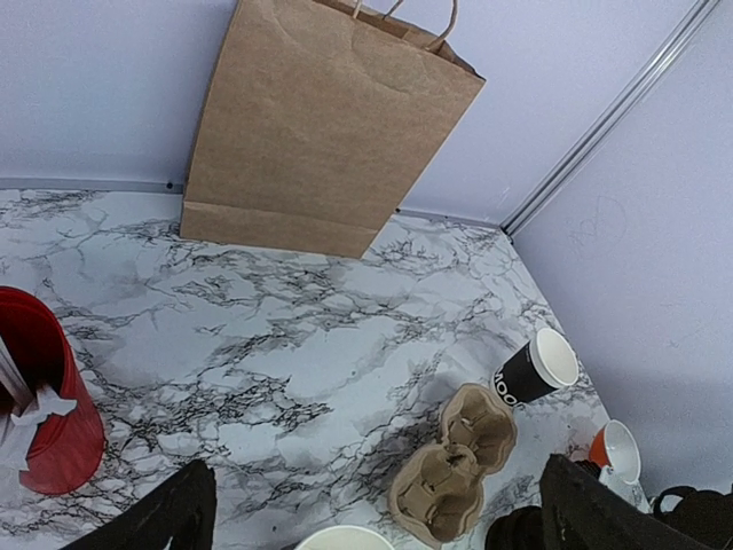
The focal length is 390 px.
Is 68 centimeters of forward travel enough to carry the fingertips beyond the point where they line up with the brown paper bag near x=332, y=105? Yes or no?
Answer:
Yes.
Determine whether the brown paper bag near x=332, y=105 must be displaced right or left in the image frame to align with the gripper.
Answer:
Right.
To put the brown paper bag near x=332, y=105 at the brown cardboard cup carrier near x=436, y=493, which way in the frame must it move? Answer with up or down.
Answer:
Down.
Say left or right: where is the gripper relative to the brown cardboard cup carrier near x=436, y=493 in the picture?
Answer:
Left.
